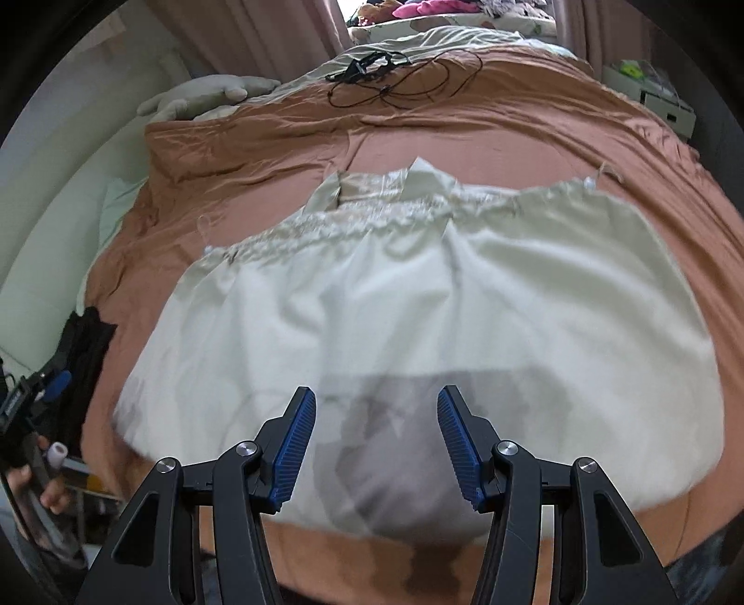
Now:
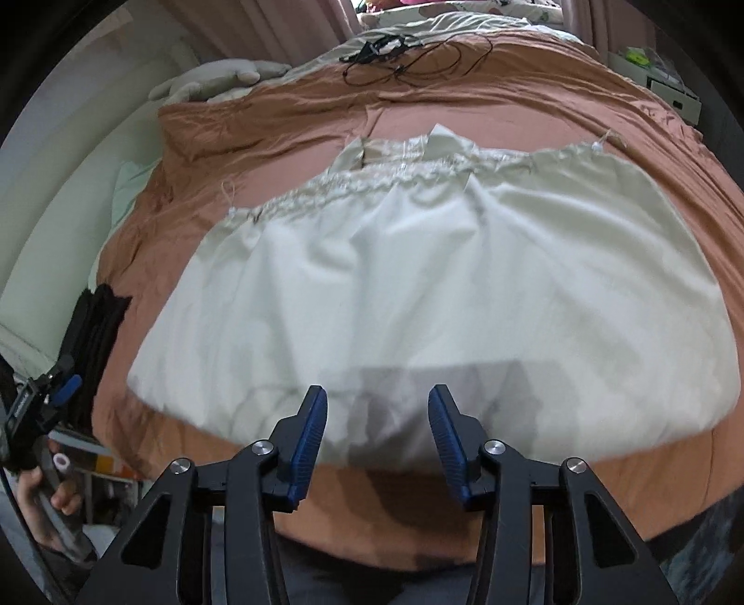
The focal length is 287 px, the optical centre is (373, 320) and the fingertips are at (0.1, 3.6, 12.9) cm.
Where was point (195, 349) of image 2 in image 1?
[173, 399]
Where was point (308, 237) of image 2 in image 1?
[279, 288]
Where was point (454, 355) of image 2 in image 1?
[415, 435]
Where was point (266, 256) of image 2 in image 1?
[237, 308]
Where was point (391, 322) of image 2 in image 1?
[356, 396]
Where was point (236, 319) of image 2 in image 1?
[209, 376]
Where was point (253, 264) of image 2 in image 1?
[226, 312]
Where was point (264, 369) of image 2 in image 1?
[236, 433]
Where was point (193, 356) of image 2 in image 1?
[171, 406]
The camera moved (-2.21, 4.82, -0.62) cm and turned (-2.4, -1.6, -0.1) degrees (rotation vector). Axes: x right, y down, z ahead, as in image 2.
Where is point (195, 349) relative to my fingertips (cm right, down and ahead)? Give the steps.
Match in image 1: (173, 399)
Lens distortion: too large to triangulate
Estimated depth ~ 28.7 cm
Right of the camera ~ -20.9 cm
Down from the camera ~ 3.4 cm
From the fingertips = (right, down, depth) - fingertips = (-20.9, 3.4, 28.7) - (0.1, 3.6, 12.9) = (-21.0, -0.2, 15.8) cm
Would the fingertips close on that exact spot? no
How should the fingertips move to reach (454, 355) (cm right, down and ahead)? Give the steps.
Match in image 1: (415, 435)
Lens distortion: too large to triangulate
Estimated depth ~ 20.1 cm
Right of the camera = (x - centre x) * depth / focal length = (454 - 373) * 20.1 / 287 = 5.7 cm
Down from the camera = (y - centre y) * depth / focal length = (355 - 320) * 20.1 / 287 = 2.5 cm
From the fingertips = (right, down, depth) - fingertips = (5.7, 2.5, 20.1) - (0.1, 3.6, 12.9) = (5.6, -1.1, 7.2) cm
Would the fingertips close on that exact spot? no
